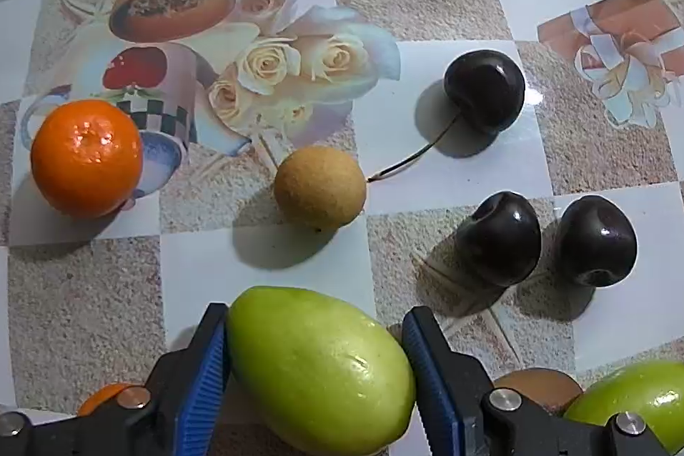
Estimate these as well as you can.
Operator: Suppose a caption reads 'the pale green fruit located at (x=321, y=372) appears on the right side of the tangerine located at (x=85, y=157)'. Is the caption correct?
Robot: Yes.
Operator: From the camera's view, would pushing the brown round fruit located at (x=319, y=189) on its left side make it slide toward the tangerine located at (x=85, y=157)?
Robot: No.
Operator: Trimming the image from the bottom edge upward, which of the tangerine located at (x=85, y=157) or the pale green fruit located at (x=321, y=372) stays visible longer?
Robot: The tangerine.
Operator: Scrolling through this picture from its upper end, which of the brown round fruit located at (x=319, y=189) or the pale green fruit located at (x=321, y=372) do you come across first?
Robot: The brown round fruit.
